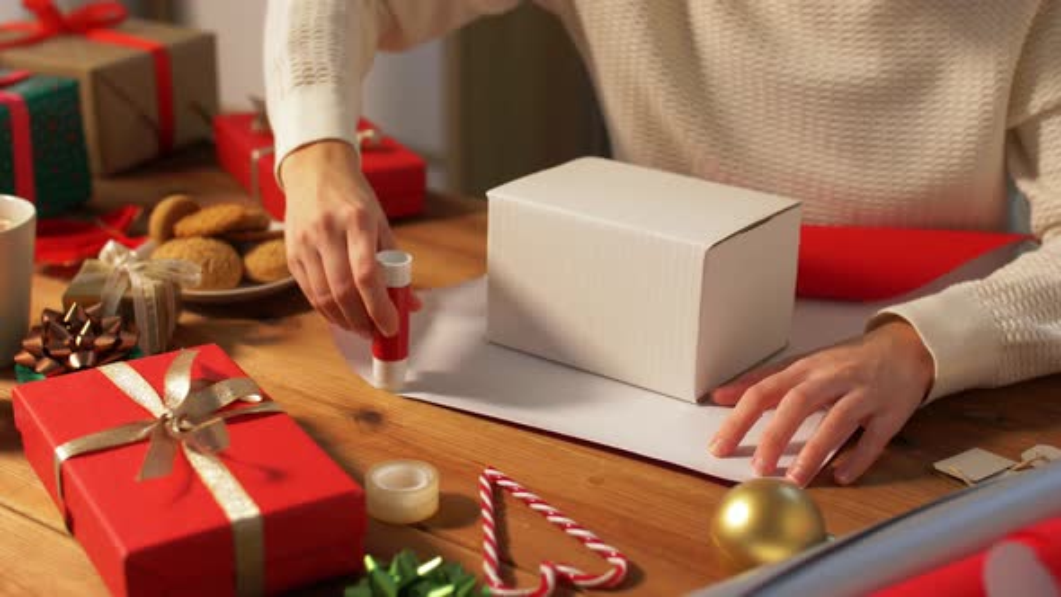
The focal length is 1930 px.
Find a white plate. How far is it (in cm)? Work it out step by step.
Position in the image: (232, 292)
Edges: (137, 250), (294, 285)
Span in pixels = sqrt((294 - 137)^2 + (285 - 250)^2) = 161 px
Actual span: about 12.5 cm
Distance from the camera = focal length * actual span / span in pixels = 1930 * 12.5 / 161 = 149.8 cm
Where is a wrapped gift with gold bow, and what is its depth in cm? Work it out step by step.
Position in the image: (133, 292)
Edges: (78, 272), (178, 306)
Span in pixels = sqrt((178 - 78)^2 + (306 - 272)^2) = 106 px
Actual span: about 7.9 cm
Distance from the camera = focal length * actual span / span in pixels = 1930 * 7.9 / 106 = 143.8 cm
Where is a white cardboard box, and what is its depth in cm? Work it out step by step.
Position in the image: (642, 274)
Edges: (488, 256), (793, 292)
Span in pixels = sqrt((793 - 488)^2 + (292 - 256)^2) = 307 px
Actual span: about 22.3 cm
Distance from the camera = focal length * actual span / span in pixels = 1930 * 22.3 / 307 = 140.2 cm
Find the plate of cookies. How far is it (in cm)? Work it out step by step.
Position in the image: (222, 247)
Edges: (151, 216), (294, 279)
Span in pixels = sqrt((294 - 151)^2 + (279 - 216)^2) = 156 px
Actual span: about 12.4 cm
Distance from the camera = focal length * actual span / span in pixels = 1930 * 12.4 / 156 = 153.4 cm
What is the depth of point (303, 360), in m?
1.430
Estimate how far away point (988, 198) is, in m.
1.662
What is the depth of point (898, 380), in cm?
134.8
